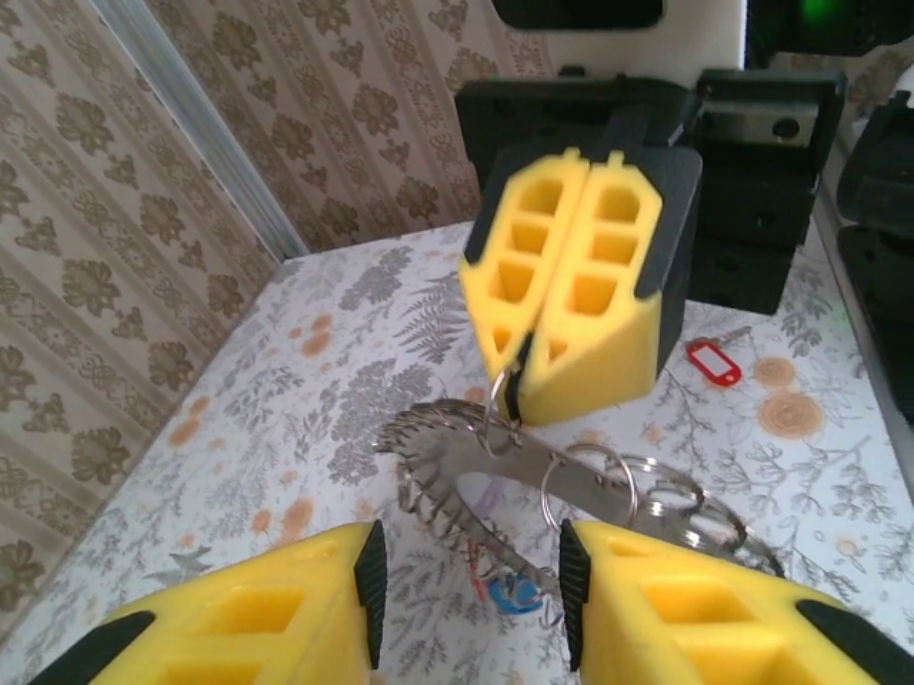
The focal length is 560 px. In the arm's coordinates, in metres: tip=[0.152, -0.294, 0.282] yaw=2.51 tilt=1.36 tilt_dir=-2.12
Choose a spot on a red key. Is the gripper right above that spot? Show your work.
Red key: at (714, 361)
Going straight down, the gripper lands: below the image
Error right in the image ≈ 0.106 m
Error up in the image ≈ 0.276 m
Image right, in the arm's axes = (cos(yaw), sin(yaw)) = (cos(2.51), sin(2.51)) = (-0.807, 0.590)
Image up, in the arm's axes = (-sin(yaw), cos(yaw)) = (-0.590, -0.807)
Move = error right × image right + error up × image up = 0.106 × (-0.807, 0.590) + 0.276 × (-0.590, -0.807) = (-0.248, -0.160) m
New position = tip + move = (0.152, -0.294) + (-0.248, -0.160) = (-0.096, -0.454) m
Length of the move = √((-0.248)² + (-0.160)²) = 0.295 m
Lined up (within 0.02 m)? 0.295 ≥ 0.02, so no
